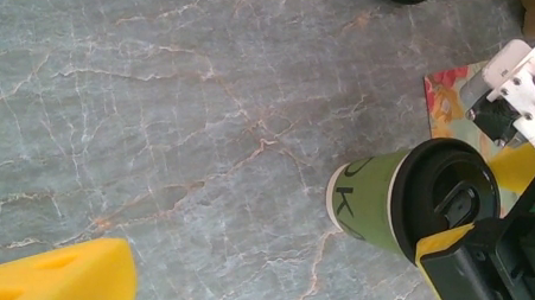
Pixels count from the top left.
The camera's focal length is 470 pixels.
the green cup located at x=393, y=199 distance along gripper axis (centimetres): 16.6
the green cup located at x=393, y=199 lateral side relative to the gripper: right
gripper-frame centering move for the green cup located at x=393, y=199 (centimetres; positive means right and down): (3.4, 12.0)
